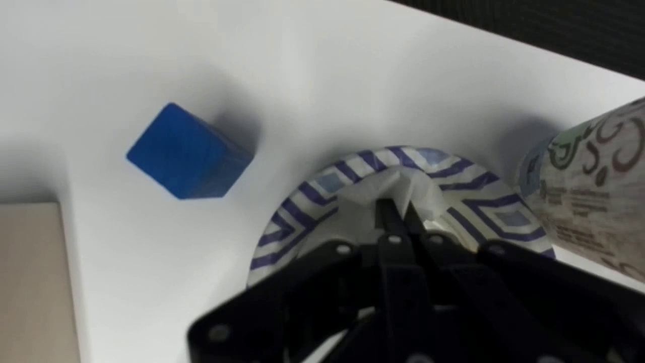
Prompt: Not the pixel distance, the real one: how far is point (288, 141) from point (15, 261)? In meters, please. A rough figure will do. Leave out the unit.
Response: 0.14

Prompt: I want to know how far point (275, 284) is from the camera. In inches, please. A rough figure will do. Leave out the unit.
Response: 4

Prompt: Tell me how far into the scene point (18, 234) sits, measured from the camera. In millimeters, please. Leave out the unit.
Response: 177

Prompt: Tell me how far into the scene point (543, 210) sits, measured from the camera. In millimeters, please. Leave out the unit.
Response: 184

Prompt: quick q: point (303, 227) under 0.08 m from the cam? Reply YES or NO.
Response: NO

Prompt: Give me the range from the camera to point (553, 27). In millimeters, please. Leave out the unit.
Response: 1012

